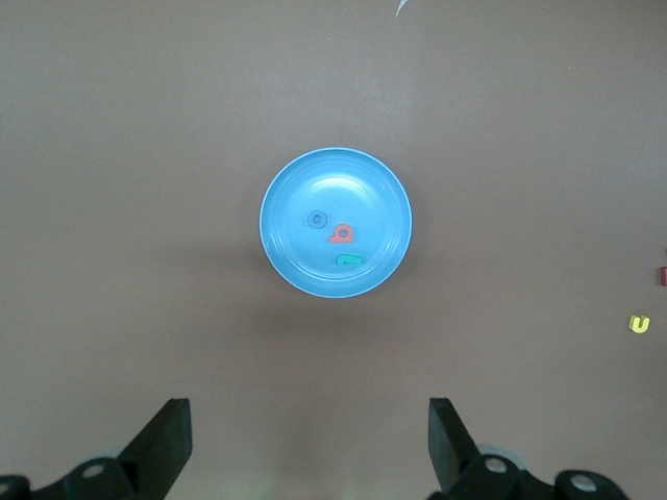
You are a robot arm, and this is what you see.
1. Would the blue plate at (335, 216) remain out ahead of the end effector after it moves 20 cm forward? (Y/N)
Y
2. Before grasping, in my camera's picture, do I need to go up or down to point straight at the blue plate at (335, 216)?
up
